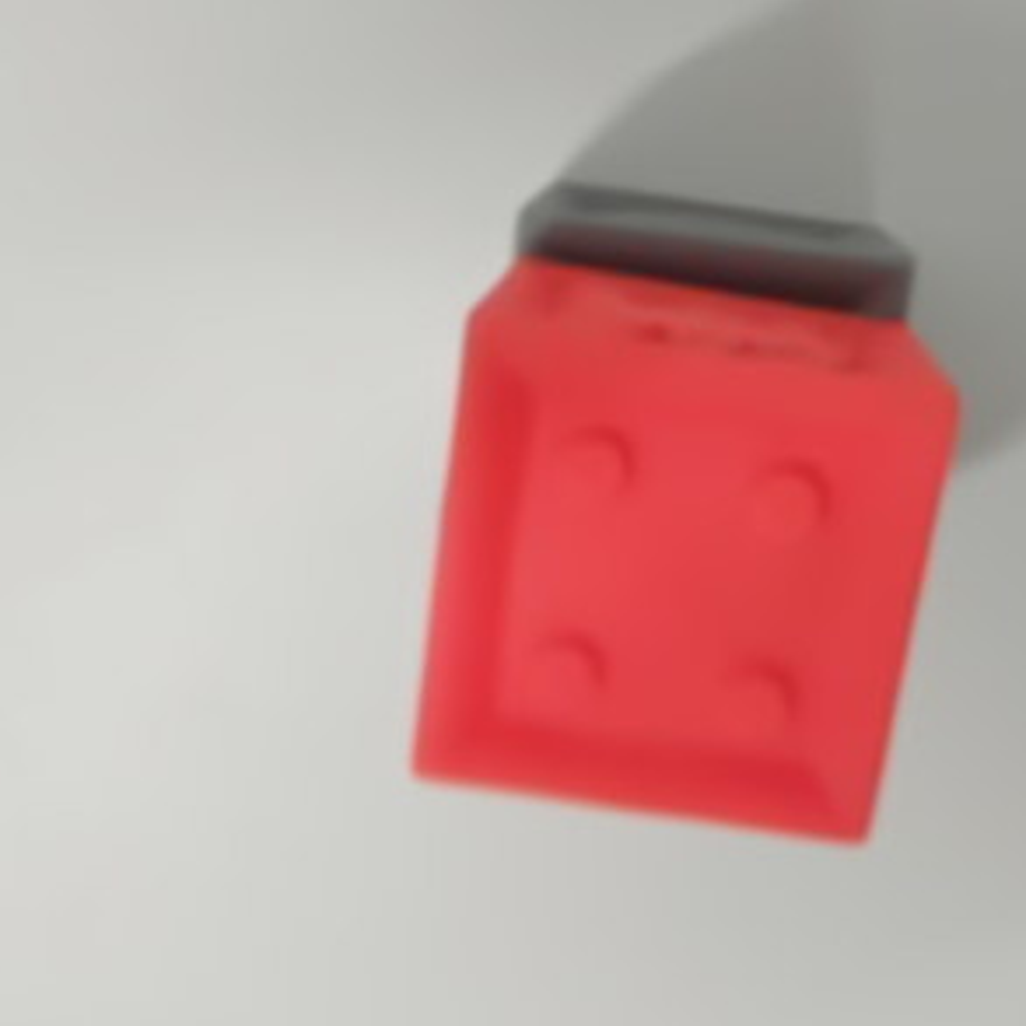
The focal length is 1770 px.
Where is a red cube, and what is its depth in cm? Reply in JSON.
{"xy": [698, 470], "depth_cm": 19.5}
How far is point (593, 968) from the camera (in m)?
0.329
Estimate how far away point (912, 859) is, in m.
0.322
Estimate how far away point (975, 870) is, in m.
0.322
